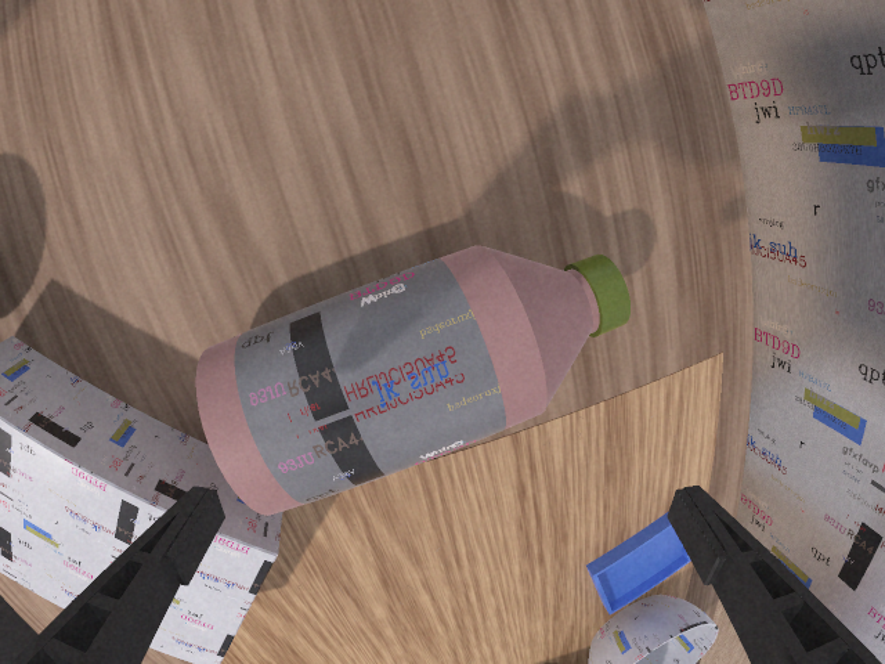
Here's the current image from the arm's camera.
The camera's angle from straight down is 22 deg.
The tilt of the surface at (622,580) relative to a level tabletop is 0 deg.
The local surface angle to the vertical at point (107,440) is 0 deg.
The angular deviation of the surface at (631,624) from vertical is 19 deg.
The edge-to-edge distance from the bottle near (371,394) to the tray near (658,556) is 169mm.
